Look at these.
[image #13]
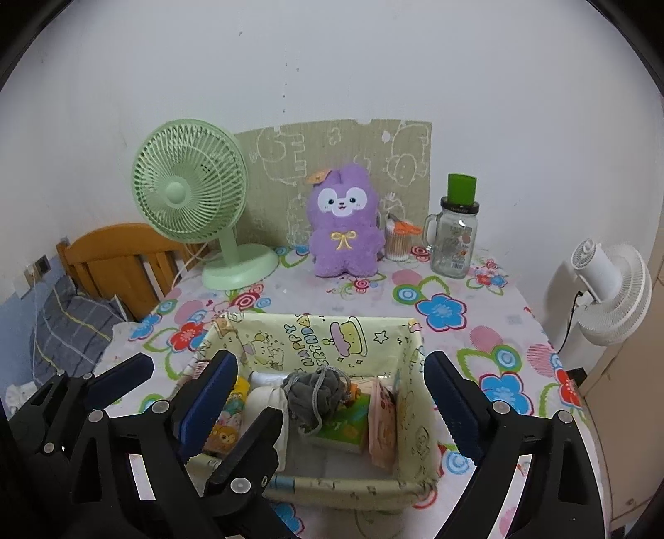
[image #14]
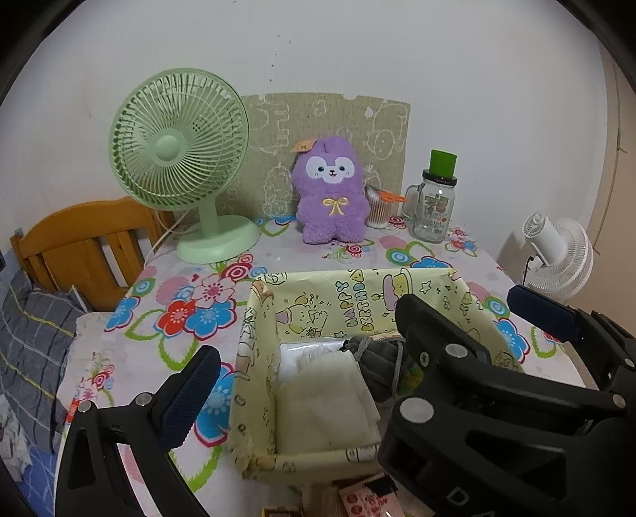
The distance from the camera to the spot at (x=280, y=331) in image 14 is 0.238 m.
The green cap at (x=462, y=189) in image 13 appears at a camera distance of 0.361 m.
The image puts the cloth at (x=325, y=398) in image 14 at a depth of 0.151 m.
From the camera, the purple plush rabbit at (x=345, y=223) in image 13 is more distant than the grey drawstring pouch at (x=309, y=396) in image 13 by 0.242 m.
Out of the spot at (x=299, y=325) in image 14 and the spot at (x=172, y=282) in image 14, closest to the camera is the spot at (x=299, y=325) in image 14.
